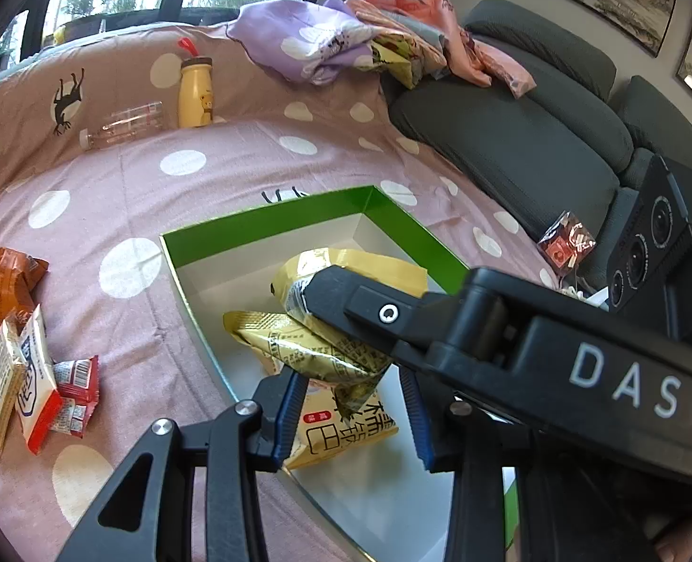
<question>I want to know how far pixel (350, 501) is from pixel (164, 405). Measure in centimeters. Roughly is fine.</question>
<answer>Close to 14 centimeters.</answer>
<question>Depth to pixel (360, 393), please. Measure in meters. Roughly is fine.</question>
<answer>Approximately 0.12 meters.</answer>
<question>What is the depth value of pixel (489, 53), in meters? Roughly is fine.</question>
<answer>Somewhere near 0.54 meters.</answer>
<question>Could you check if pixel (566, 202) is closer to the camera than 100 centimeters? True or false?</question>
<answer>True.</answer>
